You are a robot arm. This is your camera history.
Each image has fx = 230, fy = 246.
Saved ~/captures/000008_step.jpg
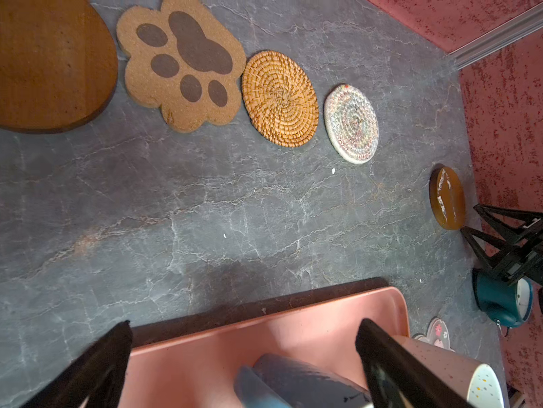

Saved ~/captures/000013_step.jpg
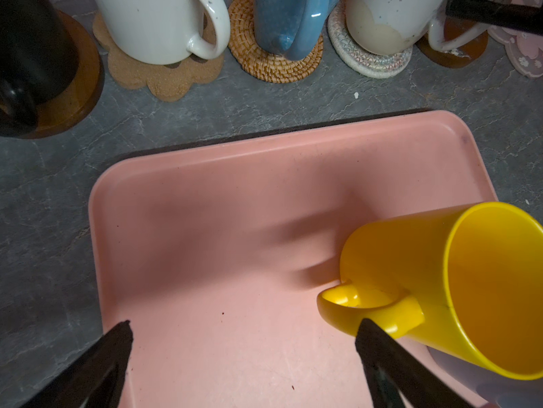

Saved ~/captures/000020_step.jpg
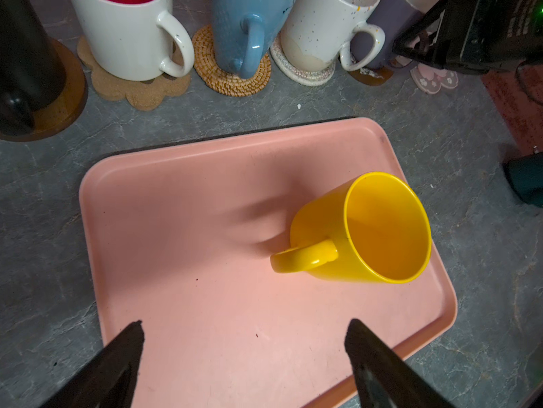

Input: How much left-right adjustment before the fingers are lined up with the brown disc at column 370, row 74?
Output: Right by 20.2 centimetres
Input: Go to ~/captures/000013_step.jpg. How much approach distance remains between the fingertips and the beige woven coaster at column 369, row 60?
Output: About 23.0 centimetres
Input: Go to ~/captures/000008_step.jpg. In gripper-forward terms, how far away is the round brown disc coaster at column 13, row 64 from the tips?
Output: About 11.1 centimetres
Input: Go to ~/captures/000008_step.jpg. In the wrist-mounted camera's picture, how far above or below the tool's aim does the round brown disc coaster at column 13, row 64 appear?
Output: Up by 9.6 centimetres
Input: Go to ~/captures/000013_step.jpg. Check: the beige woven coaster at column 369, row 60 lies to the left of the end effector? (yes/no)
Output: No
